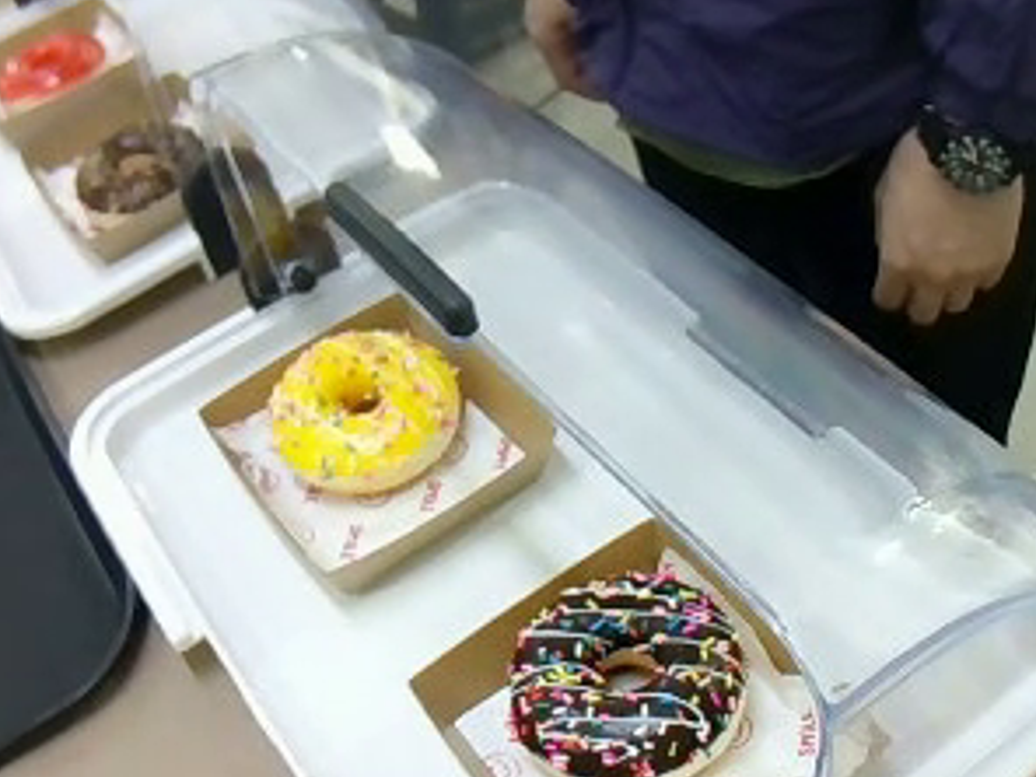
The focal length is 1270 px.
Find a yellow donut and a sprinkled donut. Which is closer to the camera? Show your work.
Yellow donut: at (365, 407), depth ≈ 62.8 cm
Sprinkled donut: at (628, 687), depth ≈ 48.4 cm
Depths: 48.4 < 62.8
Answer: sprinkled donut
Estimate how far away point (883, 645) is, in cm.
34.7
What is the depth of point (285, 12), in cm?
65.5
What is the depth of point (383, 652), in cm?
54.8
